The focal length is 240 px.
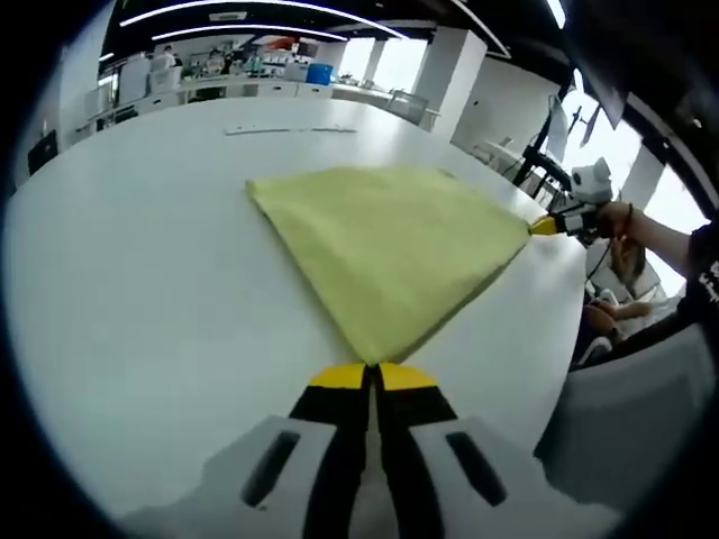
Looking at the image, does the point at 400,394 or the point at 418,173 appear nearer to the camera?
the point at 400,394

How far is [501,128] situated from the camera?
3.456 m

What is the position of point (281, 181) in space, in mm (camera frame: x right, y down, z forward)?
(-99, -95, 242)

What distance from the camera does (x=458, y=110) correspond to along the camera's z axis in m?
3.479

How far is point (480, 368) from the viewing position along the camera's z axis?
14.3 cm

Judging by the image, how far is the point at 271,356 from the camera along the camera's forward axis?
0.117 m

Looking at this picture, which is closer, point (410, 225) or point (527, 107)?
point (410, 225)

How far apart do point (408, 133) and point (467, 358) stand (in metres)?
0.679

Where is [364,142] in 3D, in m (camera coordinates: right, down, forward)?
(-0.010, -0.253, 0.438)

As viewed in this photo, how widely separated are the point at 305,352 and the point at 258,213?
0.463ft

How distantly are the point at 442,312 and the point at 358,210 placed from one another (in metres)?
0.126

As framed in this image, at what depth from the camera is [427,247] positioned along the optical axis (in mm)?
213

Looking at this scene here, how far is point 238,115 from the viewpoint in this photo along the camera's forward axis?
0.448 m

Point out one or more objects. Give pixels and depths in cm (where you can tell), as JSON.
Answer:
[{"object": "flat yellow-green cloth garment", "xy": [388, 253], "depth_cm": 19.3}, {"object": "round white tabletop", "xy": [147, 303]}]

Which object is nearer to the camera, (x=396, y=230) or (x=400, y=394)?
(x=400, y=394)

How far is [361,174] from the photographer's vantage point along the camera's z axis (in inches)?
11.52

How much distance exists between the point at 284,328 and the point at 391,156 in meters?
0.379

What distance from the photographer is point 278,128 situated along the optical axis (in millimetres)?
394
